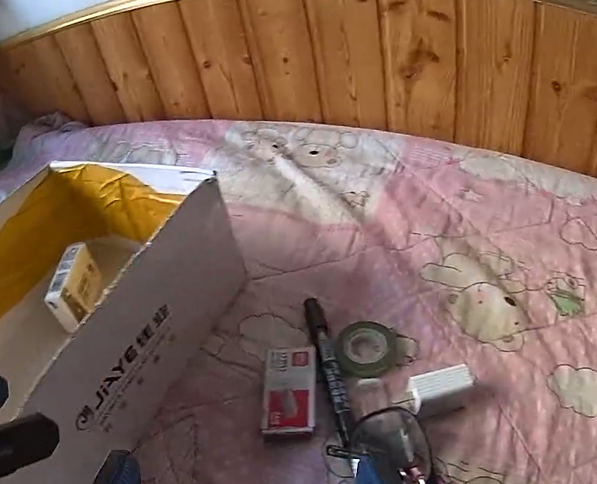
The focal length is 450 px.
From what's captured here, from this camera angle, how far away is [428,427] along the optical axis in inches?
11.35

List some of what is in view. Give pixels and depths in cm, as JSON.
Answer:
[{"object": "green tape roll", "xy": [367, 347], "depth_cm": 34.0}, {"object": "black marker pen", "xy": [333, 369], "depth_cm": 32.2}, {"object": "white charger plug", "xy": [443, 388], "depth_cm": 28.1}, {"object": "red-and-white staple box", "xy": [288, 391], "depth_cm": 30.6}]

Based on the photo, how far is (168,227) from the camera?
0.298m

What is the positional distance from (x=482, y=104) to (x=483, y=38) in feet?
0.288

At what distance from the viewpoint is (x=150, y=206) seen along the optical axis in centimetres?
40.5

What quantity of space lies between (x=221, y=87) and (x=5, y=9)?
18.73 inches

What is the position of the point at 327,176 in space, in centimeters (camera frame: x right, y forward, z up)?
(3.5, 53.4, 7.9)

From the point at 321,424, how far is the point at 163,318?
0.444 ft

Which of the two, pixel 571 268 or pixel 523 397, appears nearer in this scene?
pixel 523 397

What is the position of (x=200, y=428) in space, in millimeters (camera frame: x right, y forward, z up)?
(-71, 307, -137)

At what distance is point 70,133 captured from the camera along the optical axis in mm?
744

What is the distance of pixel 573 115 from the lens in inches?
18.35

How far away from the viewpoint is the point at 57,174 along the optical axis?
0.428 meters

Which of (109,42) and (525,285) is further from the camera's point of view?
(109,42)

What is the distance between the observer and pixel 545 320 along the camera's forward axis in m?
0.344

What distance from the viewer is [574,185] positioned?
47.8cm

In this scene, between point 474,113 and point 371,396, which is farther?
point 474,113

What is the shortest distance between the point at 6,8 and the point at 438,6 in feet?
2.395
